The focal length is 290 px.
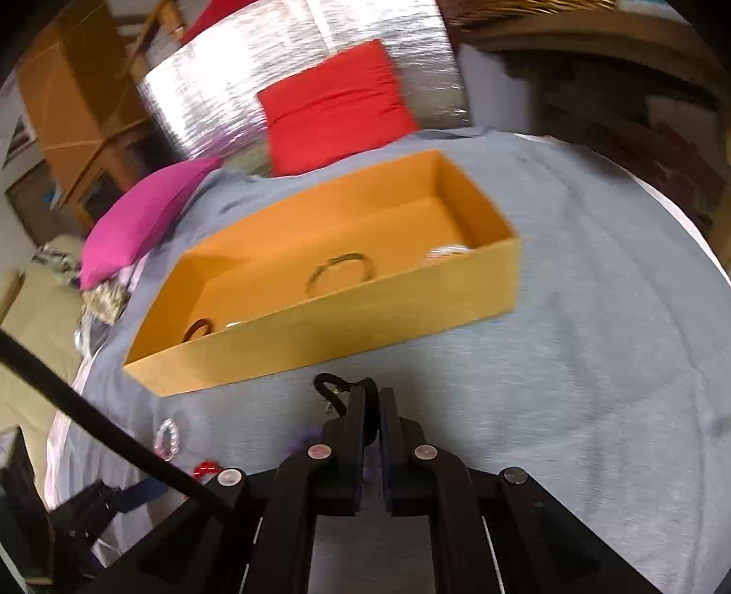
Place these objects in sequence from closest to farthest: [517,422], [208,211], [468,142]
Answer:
1. [517,422]
2. [468,142]
3. [208,211]

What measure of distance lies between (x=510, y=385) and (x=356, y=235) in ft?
0.749

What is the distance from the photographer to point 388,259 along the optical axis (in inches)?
10.53

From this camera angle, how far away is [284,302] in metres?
0.280

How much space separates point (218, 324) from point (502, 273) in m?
0.288

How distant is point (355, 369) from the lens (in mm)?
201

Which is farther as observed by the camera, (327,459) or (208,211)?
(208,211)

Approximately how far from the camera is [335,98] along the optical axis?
641 millimetres

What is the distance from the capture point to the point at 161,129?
2.409 ft

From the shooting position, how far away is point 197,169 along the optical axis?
0.583m

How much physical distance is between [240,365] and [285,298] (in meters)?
0.092

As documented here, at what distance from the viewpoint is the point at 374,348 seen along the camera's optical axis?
8.16 inches

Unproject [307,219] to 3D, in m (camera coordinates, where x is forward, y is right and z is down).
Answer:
(0.340, -0.070, -0.094)

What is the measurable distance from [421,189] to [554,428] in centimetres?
28.2

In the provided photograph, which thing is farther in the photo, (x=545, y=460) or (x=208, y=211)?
(x=208, y=211)

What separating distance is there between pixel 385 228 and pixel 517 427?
9.31 inches

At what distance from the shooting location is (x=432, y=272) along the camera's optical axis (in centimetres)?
15.7

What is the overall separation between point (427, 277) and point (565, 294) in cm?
11.9

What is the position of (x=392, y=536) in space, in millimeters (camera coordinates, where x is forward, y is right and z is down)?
(114, 14, 125)

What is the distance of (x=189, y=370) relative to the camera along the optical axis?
0.707 ft

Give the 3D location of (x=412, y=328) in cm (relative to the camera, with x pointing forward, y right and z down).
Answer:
(19.0, 3.1, 2.1)

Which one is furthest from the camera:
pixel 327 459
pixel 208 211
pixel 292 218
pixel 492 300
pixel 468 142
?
pixel 208 211
